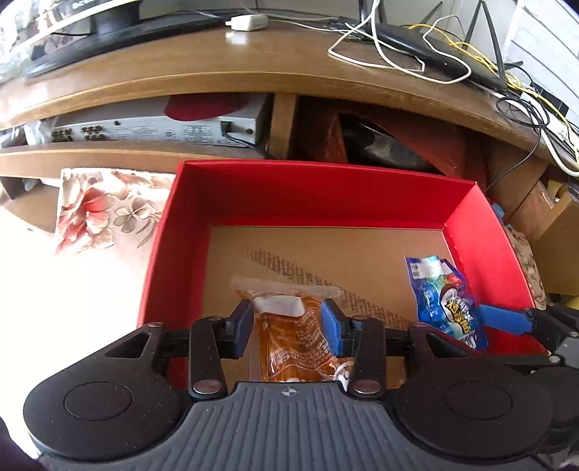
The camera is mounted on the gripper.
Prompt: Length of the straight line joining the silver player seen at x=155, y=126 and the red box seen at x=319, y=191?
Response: 195 mm or so.

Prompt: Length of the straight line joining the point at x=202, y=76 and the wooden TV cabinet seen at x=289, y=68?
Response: 71 mm or so.

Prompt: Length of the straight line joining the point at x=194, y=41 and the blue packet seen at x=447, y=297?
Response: 379 mm or so.

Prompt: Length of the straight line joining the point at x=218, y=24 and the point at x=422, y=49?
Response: 306 mm or so.

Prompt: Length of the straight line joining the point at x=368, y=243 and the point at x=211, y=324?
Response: 188 mm or so.

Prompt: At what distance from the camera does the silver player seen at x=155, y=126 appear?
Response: Roughly 253 mm from the viewpoint.

